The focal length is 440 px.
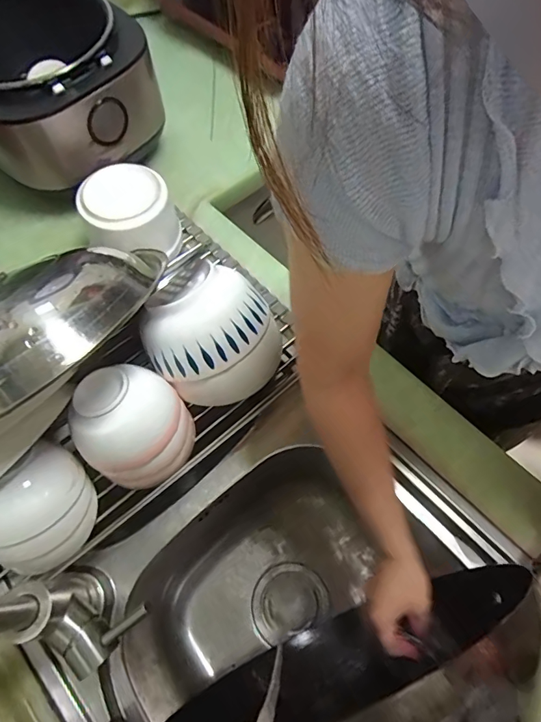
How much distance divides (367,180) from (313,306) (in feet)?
0.412

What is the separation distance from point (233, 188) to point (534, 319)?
556mm

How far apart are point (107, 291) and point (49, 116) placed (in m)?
0.318

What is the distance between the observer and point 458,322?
0.417 m

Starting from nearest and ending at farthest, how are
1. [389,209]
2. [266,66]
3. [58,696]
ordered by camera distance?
[266,66], [389,209], [58,696]

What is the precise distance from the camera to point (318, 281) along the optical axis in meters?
0.320

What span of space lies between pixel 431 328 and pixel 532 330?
0.171 m

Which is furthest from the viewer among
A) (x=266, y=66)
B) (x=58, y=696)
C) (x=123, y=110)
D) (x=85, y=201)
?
(x=123, y=110)

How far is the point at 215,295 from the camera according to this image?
0.465 meters

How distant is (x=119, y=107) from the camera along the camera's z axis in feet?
1.956

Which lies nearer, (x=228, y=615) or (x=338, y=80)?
(x=338, y=80)

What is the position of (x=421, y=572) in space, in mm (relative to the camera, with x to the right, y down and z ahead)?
(155, 218, 454)

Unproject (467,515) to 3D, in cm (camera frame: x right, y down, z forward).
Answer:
(21.7, 17.0, 48.4)

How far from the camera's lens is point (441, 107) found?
0.193 meters

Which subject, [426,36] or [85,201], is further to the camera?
[85,201]

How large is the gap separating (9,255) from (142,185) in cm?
26.3

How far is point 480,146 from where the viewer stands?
0.200 metres

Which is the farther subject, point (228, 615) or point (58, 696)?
point (228, 615)

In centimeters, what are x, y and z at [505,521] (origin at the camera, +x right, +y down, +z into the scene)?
(25.0, 17.0, 46.8)

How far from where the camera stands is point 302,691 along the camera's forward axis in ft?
1.541

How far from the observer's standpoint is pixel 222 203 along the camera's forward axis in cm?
71.8

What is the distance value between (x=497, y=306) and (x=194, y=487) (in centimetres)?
37.1

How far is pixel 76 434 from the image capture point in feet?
1.433
